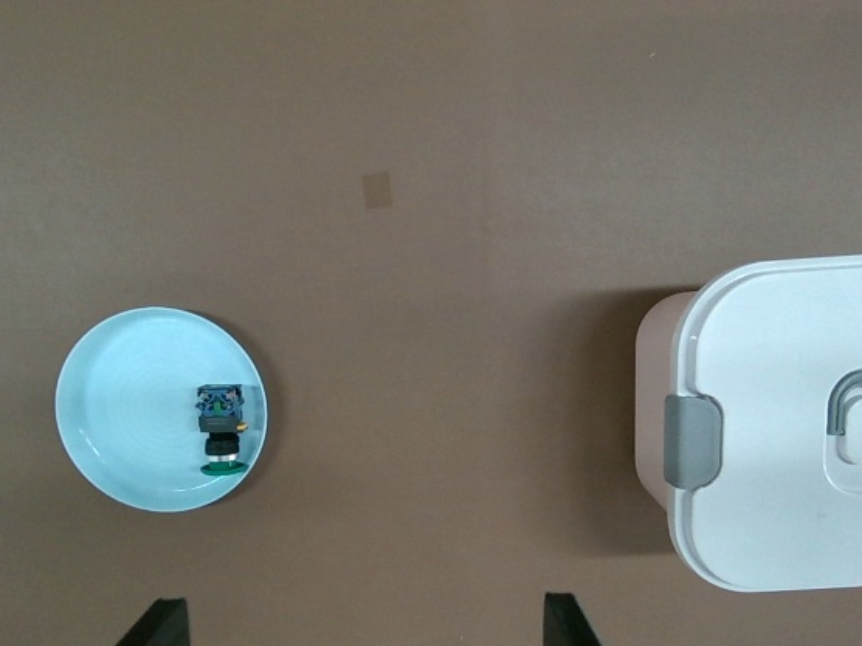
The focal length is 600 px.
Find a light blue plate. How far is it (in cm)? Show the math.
Location: (132, 375)
Endpoints: (56, 409), (265, 409)
Size in the image = 265 - 56 = 209 px
Actual size ≈ 18.4 cm
Distance = focal length · actual size / size in the image = 600 · 18.4 / 209 = 52.8 cm
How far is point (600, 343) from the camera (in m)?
0.550
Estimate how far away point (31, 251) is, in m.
0.518
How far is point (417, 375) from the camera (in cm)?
54.8
